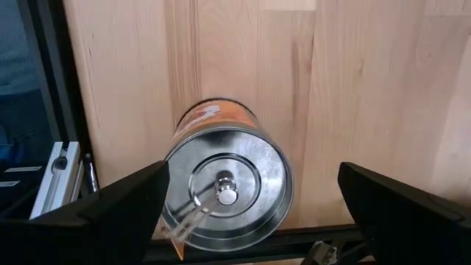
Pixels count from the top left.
> The tin can located at (229, 166) is to the right of the end effector, true?
A. No
B. Yes
A.
> What distance along the pointing axis separates the jaws from the tin can located at (229, 166)?
A. 18 mm
B. 36 mm
C. 72 mm
D. 144 mm
A.
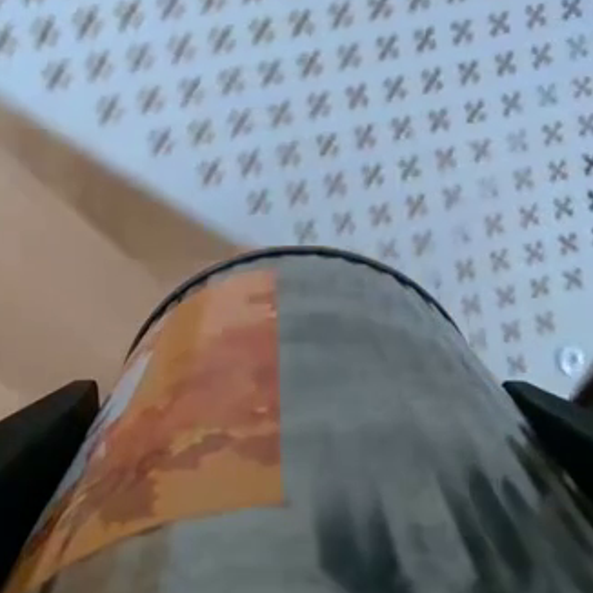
> The orange label located at (180, 450) is to the right of the end effector, true?
A. Yes
B. No
B.
